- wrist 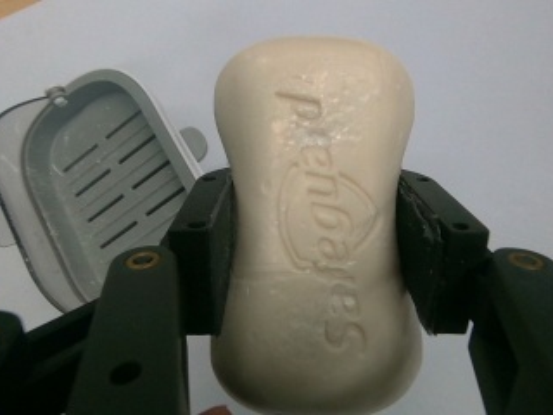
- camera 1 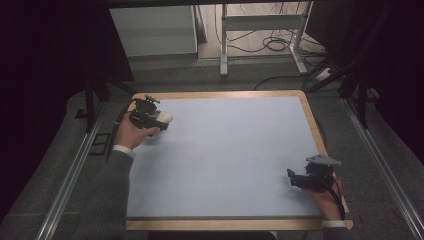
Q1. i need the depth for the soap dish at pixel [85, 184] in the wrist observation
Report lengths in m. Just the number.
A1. 0.201

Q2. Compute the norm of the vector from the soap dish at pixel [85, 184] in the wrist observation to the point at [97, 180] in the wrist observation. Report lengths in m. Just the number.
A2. 0.007

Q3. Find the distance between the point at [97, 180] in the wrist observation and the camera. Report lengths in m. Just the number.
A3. 0.200

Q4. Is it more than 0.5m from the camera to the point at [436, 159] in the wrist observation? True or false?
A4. false

